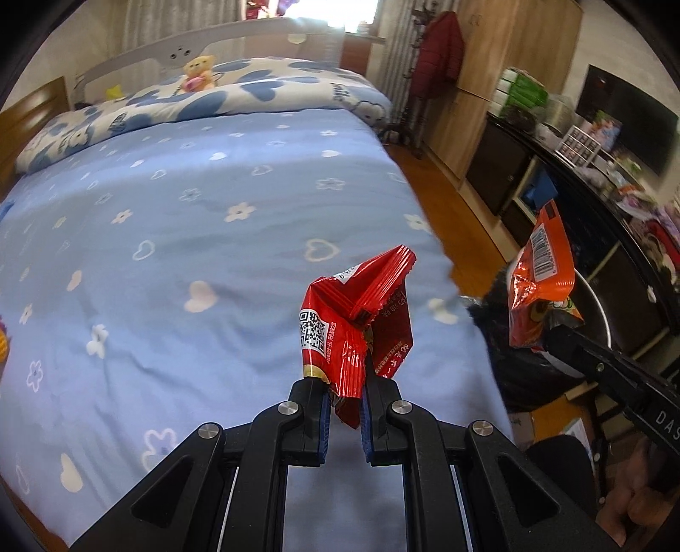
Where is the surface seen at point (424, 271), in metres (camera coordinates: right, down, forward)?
(0.088, -0.024, 0.282)

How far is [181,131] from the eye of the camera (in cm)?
58.0

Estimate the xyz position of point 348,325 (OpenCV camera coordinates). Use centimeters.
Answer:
(0.1, 1.3, 10.6)

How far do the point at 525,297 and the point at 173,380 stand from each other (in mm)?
255

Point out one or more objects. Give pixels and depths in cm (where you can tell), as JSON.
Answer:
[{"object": "blue bed sheet", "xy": [191, 237], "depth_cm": 29.4}, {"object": "dark cluttered cabinet", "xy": [552, 169], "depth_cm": 82.0}, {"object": "crumpled red wrapper", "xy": [352, 314], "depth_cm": 10.6}, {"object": "small teddy bear", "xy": [197, 71]}]

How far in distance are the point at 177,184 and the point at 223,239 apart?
23.9 centimetres

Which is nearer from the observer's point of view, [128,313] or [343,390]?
[343,390]

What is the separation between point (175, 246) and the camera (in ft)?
0.92

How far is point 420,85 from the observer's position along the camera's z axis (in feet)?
4.42

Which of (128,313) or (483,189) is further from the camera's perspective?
(483,189)

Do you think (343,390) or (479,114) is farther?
(479,114)

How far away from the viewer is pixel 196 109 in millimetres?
649

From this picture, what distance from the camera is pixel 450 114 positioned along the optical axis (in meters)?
1.51

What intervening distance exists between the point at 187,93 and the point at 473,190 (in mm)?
1621

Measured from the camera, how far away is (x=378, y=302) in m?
0.11

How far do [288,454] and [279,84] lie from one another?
1019 mm

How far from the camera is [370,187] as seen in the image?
38.8 cm

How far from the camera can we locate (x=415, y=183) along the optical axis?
156.8cm
